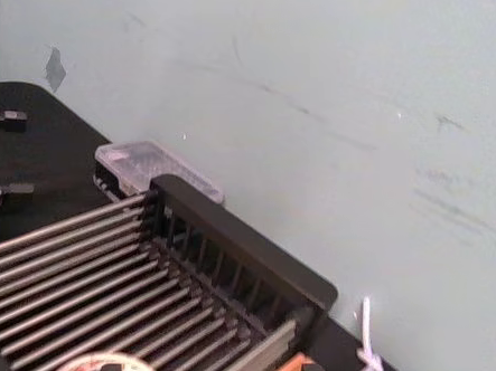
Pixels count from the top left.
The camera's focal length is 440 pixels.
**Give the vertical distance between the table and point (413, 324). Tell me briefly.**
Point (413, 324) is 0.048 metres above the table.

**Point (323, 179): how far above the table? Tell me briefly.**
Point (323, 179) is 0.126 metres above the table.

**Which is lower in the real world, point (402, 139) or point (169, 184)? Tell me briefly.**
Of point (402, 139) and point (169, 184), point (169, 184) is lower.

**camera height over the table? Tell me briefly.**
The camera is 0.314 metres above the table.

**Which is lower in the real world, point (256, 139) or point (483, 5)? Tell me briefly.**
Of point (256, 139) and point (483, 5), point (256, 139) is lower.

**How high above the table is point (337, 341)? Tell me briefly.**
Relative to the table, the height of point (337, 341) is 0.000 metres.

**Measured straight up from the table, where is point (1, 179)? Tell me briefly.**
Point (1, 179) is 0.000 metres above the table.

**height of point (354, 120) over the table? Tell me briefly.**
Point (354, 120) is 0.189 metres above the table.

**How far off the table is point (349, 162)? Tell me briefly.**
Measured up from the table, point (349, 162) is at 0.153 metres.

